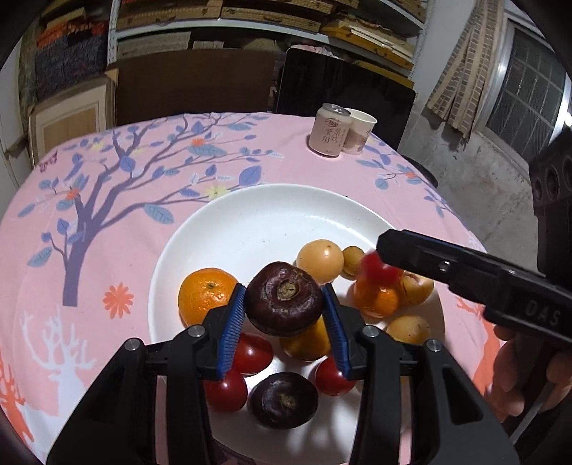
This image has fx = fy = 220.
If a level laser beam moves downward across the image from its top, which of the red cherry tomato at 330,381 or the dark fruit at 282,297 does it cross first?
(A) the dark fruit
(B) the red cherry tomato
(A) the dark fruit
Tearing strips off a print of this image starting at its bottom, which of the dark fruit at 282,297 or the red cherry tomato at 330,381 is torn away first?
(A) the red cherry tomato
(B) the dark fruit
(A) the red cherry tomato
